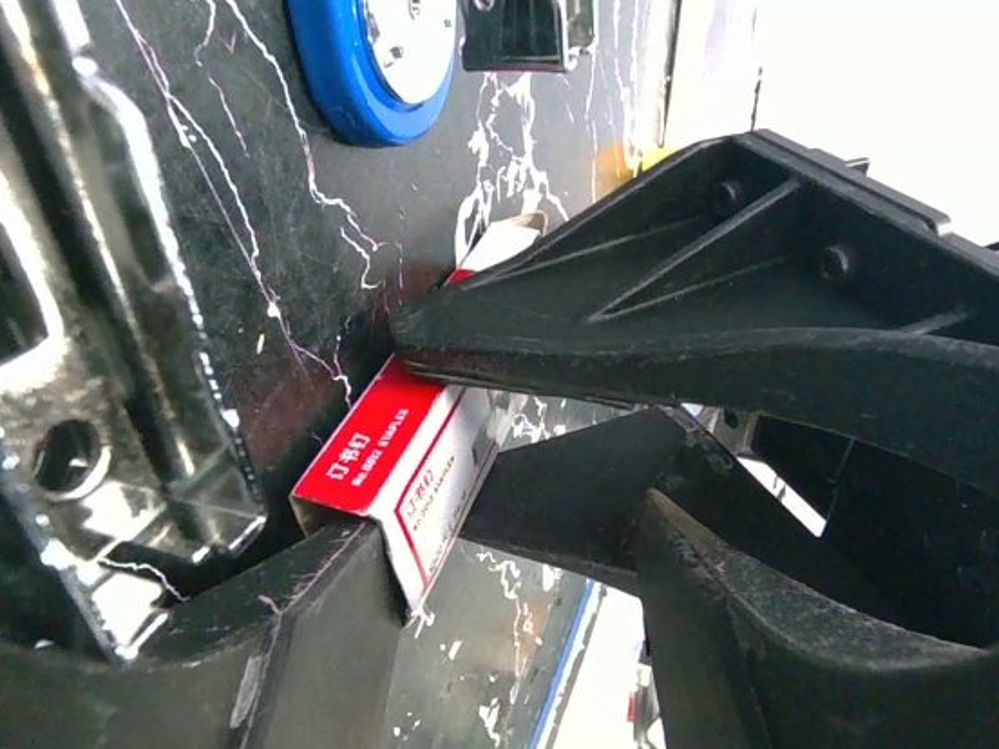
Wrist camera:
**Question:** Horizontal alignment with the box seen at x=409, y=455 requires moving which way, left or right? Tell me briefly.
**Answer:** From what I can see, left.

